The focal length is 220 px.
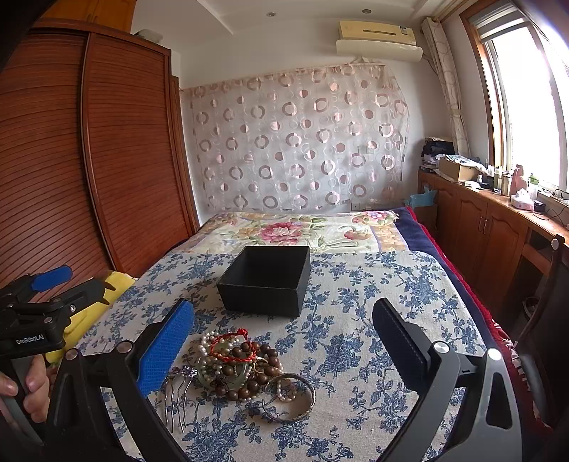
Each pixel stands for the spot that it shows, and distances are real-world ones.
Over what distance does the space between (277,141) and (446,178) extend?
1616 mm

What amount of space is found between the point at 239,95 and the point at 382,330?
7.901 ft

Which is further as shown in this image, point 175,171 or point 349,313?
point 175,171

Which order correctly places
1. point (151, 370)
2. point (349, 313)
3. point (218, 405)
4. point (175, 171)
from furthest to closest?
point (175, 171), point (349, 313), point (218, 405), point (151, 370)

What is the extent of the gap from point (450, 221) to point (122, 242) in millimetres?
2201

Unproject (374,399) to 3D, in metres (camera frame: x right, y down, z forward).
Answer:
(0.098, 0.181, 0.170)

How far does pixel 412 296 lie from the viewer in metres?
0.309

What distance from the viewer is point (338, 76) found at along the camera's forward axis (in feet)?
5.643

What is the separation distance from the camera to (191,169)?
230.0 cm

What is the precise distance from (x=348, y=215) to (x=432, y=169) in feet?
3.741

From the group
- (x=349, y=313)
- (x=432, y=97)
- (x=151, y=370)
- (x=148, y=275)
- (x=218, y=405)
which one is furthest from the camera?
(x=432, y=97)

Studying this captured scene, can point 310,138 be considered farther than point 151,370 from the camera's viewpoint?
Yes

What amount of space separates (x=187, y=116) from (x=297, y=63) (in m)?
1.329

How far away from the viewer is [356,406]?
0.550 feet

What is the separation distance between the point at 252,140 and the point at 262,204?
2.286 ft

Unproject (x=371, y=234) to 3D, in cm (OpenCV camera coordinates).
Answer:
(49.4, 1.8, 118.2)

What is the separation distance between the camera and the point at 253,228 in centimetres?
145.6

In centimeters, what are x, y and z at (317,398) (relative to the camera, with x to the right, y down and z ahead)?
(3.7, 18.2, 18.6)

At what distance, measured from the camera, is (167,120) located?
3.888ft

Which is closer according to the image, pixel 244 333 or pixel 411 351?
pixel 411 351

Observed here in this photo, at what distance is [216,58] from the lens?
5.929 feet

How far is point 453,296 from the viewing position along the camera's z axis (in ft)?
0.916

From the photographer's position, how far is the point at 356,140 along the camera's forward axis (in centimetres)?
194.3
